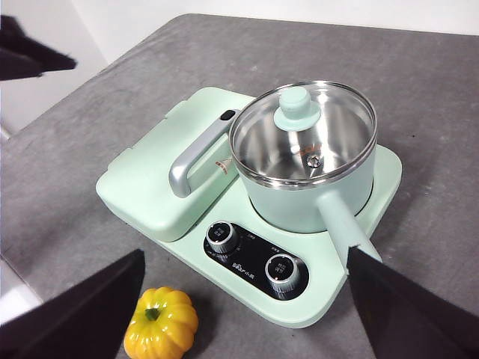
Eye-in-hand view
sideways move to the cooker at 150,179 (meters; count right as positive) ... -0.127
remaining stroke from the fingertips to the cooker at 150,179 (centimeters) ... 31.2
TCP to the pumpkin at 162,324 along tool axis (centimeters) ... 17.3
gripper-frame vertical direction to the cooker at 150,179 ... down
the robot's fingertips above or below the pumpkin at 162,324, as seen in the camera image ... above
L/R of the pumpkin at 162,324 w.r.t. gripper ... left
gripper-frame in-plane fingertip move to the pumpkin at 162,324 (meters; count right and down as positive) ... -0.088, 0.200
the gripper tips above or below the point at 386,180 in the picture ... below
